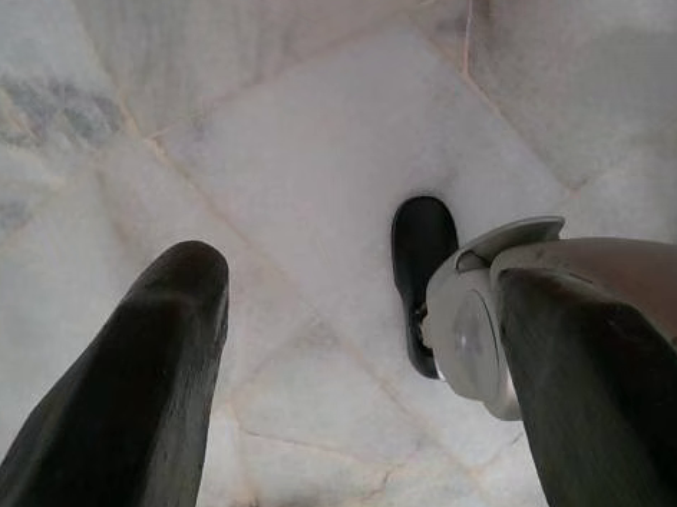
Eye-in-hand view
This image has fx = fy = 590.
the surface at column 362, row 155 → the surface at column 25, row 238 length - 40.0 centimeters
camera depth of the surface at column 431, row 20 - 61.5 centimeters
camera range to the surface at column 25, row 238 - 66.3 centimeters
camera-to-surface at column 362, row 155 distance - 63.4 centimeters
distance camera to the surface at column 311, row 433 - 67.1 centimeters
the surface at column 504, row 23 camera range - 61.4 centimeters
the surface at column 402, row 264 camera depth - 62.4 centimeters
